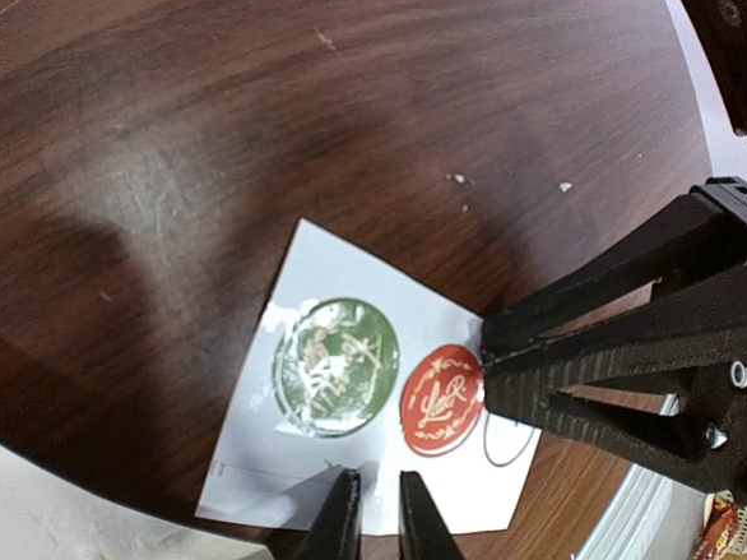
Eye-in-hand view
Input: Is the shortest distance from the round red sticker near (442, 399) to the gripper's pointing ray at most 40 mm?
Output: Yes.
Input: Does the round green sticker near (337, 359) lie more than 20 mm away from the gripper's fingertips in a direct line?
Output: Yes.
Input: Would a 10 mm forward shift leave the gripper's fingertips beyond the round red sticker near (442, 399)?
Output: No.
